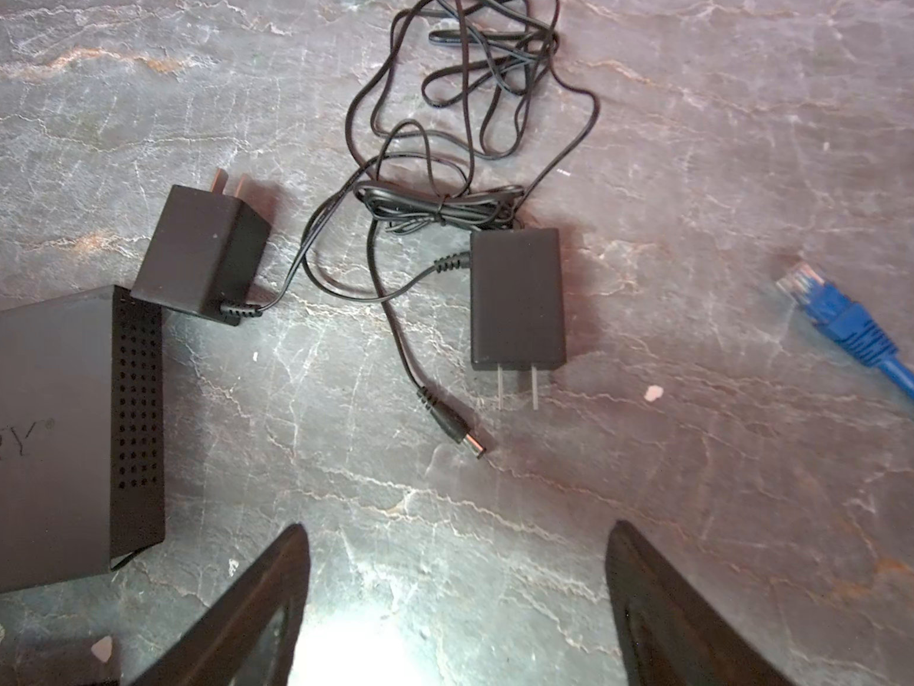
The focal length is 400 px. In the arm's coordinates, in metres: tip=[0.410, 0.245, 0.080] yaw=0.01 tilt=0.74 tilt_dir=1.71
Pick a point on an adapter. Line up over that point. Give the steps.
Adapter: at (209, 237)
Where the gripper would land: (466, 502)
Error right in the image ≈ -0.103 m
Error up in the image ≈ 0.100 m
Image right, in the arm's axes = (cos(yaw), sin(yaw)) = (cos(0.01), sin(0.01)) = (1.000, 0.010)
Image up, in the arm's axes = (-sin(yaw), cos(yaw)) = (-0.010, 1.000)
Move = error right × image right + error up × image up = -0.103 × (1.000, 0.010) + 0.100 × (-0.010, 1.000) = (-0.104, 0.099) m
Target = tip + move = (0.410, 0.245) + (-0.104, 0.099) = (0.306, 0.344) m
Length of the move = √((-0.104)² + 0.099²) = 0.144 m
Lined up before the move (within 0.02 m)? 0.144 ≥ 0.02, so no
